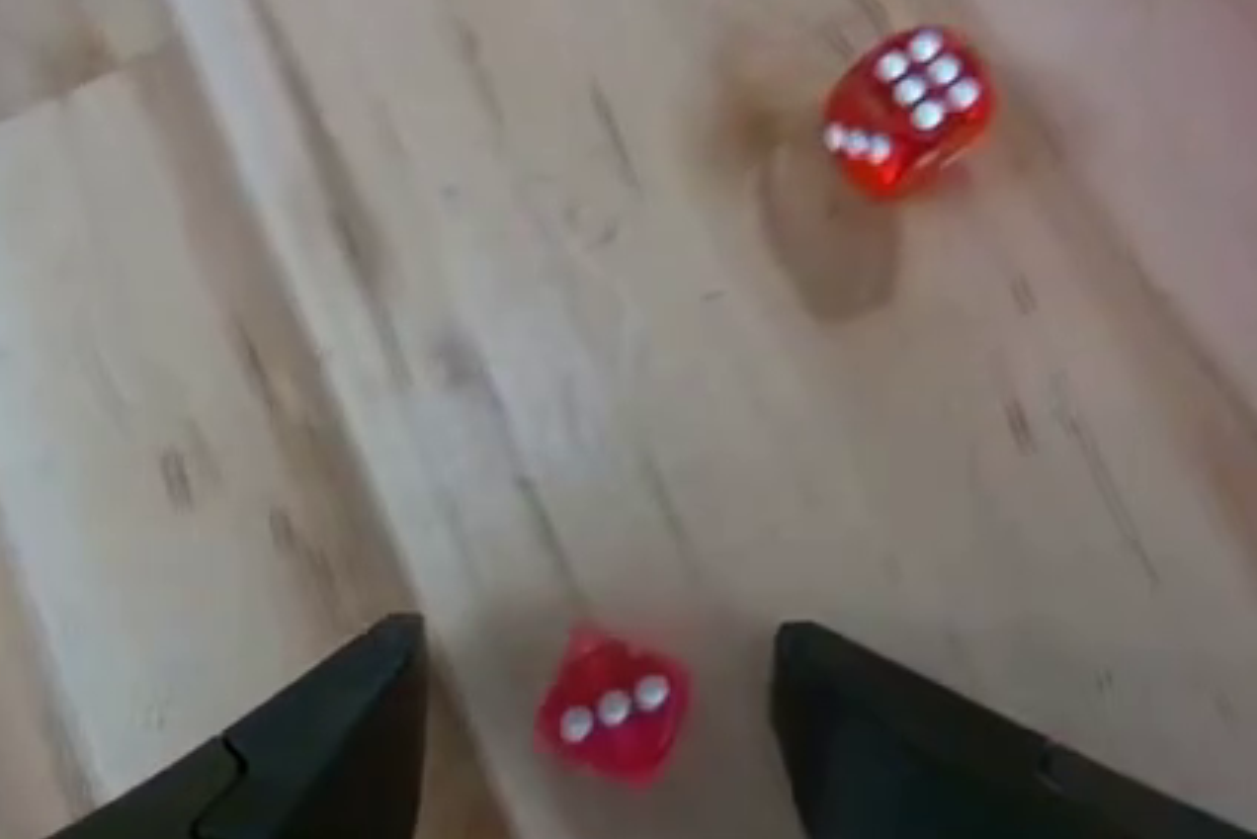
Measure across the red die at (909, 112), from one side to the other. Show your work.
Actual size ≈ 1.6 cm
Edge pixels: (864, 56), (949, 162)
Apparent size = √((949 − 864)² + (162 − 56)²) = 136 px
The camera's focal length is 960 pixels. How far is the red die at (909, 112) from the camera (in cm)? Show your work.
Depth = focal length × actual size / apparent size = 960 × 1.6 / 136 = 11.3 cm
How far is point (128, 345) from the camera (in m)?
0.122
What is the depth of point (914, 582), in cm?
11.0
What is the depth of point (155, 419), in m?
0.120
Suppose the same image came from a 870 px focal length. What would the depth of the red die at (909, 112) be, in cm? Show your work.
Depth = focal length × actual size / apparent size = 870 × 1.6 / 136 = 10.2 cm
